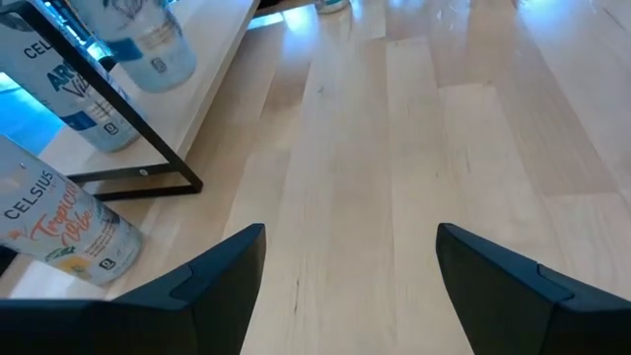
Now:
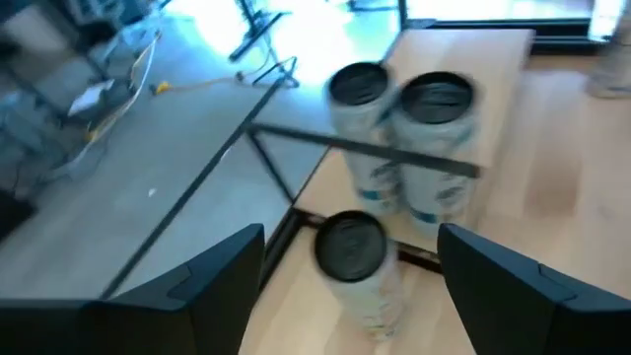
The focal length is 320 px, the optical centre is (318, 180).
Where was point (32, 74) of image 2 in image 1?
out of view
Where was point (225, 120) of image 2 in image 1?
hidden
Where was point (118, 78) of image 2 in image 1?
out of view
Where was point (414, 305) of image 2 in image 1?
[153, 234]
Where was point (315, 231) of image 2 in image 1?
hidden
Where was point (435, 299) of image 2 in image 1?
[174, 220]
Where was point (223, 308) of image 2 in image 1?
on the gripper
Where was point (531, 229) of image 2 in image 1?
[266, 126]
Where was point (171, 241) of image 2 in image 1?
hidden
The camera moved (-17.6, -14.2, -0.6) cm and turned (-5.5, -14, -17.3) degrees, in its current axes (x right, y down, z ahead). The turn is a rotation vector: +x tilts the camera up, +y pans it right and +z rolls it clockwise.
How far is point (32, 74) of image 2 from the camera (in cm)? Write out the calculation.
Same point in image 1: out of view, so can't triangulate
Depth ≈ 288.9 cm
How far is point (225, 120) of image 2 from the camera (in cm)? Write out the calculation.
Same point in image 1: hidden, so can't triangulate
Depth ≈ 223.5 cm
